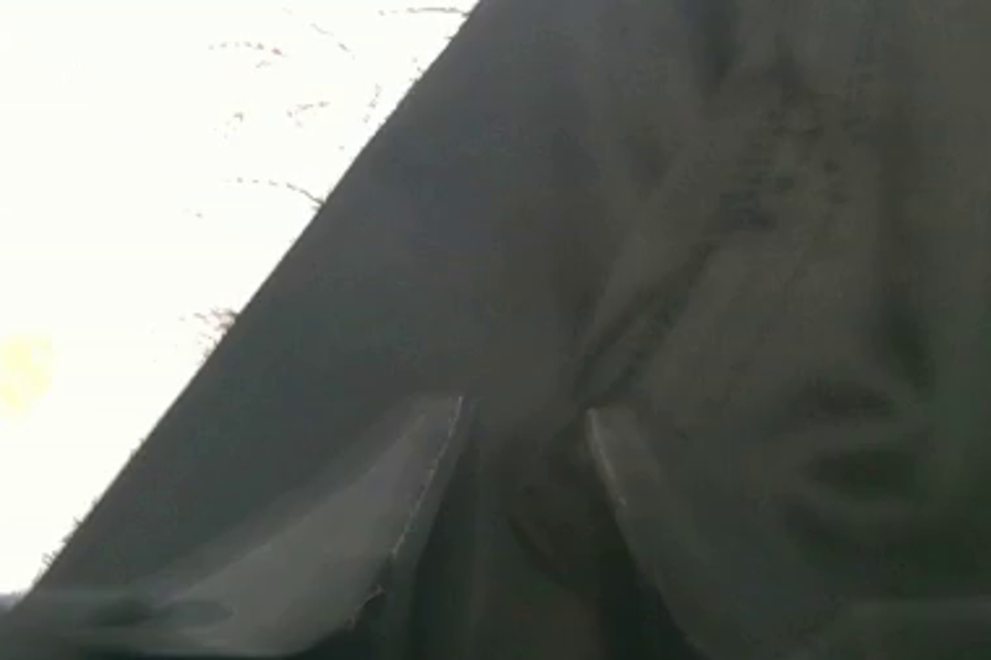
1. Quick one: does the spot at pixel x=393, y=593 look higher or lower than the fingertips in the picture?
lower
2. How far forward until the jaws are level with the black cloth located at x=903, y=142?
40 millimeters
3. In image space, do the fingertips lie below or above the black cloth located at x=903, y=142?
below
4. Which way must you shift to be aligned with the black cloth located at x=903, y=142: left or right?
right
